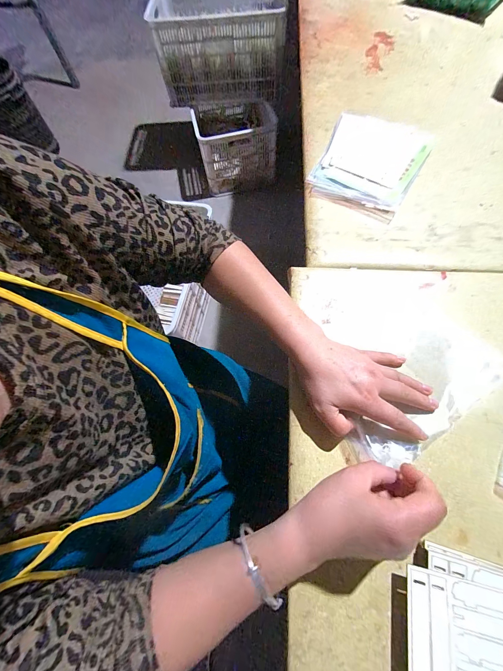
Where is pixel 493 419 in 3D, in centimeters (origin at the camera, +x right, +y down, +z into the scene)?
(30.3, 10.5, 32.3)

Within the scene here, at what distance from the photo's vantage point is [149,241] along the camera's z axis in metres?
0.276

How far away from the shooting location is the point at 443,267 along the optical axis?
41.8 cm

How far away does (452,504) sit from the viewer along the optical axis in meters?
0.294

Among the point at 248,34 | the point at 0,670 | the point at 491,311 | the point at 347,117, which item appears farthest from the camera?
the point at 248,34

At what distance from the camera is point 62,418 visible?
192 mm

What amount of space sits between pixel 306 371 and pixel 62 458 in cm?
24.4

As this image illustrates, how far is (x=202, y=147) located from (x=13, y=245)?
1421 millimetres

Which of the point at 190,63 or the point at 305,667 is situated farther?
the point at 190,63

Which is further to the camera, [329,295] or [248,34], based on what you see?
[248,34]

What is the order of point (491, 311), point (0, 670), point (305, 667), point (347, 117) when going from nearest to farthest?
point (0, 670) → point (305, 667) → point (491, 311) → point (347, 117)

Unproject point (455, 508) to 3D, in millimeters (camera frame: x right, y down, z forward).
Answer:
(229, 194, 292)

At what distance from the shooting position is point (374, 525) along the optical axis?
0.218 metres

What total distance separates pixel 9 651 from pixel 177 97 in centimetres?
190.5

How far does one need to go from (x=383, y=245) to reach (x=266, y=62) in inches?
53.25

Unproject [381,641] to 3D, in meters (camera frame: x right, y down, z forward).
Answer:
(0.126, 0.295, 0.252)

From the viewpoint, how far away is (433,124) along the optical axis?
552 millimetres

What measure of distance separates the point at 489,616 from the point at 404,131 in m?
0.748

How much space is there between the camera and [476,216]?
457 mm

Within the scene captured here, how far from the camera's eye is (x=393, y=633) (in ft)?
0.828

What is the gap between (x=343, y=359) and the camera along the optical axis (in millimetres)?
315

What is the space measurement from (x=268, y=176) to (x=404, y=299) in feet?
4.528

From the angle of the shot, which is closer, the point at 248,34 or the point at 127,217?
the point at 127,217
